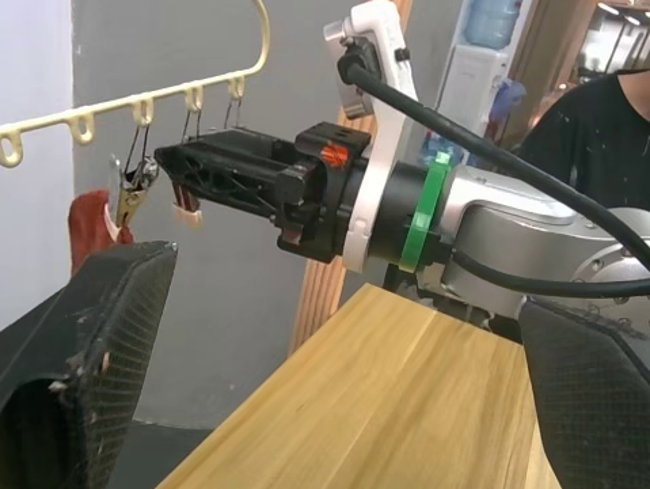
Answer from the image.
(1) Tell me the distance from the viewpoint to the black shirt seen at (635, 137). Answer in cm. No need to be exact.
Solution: 92 cm.
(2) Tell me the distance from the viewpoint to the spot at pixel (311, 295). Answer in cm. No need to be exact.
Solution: 62 cm.
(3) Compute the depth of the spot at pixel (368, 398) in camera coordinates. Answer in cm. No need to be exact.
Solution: 52 cm.
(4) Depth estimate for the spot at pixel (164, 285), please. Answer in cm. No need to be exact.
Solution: 9 cm.
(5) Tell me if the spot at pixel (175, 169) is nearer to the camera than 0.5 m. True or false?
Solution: True.
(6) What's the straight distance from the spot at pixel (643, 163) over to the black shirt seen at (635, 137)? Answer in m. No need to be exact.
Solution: 0.05 m.
